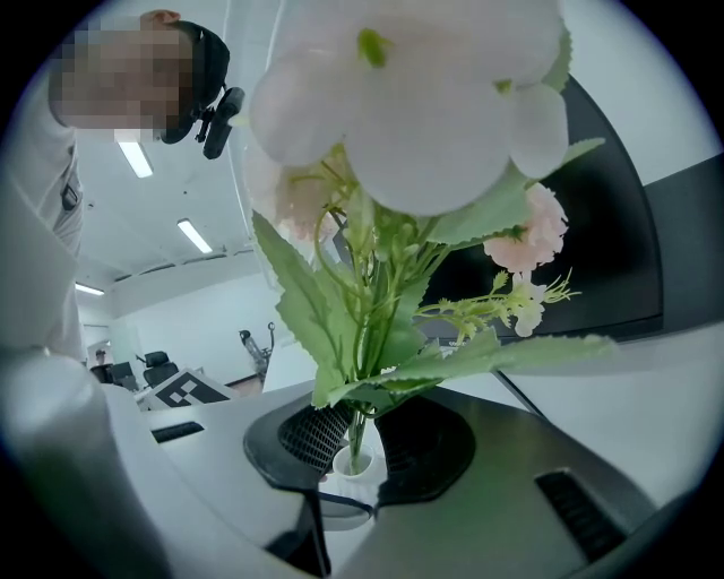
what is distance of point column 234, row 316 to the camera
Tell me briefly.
3.22 meters.
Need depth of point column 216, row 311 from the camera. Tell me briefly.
It's about 3.08 meters away.
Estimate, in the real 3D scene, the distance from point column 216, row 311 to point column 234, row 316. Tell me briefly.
Just about 0.45 meters.
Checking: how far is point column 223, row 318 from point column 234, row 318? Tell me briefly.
Around 0.26 meters.
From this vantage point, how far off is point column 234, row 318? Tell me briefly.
That's 3.20 meters.
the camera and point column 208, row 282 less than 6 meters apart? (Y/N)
Y
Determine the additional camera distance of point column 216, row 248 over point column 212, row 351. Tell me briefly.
Looks like 0.45 meters.
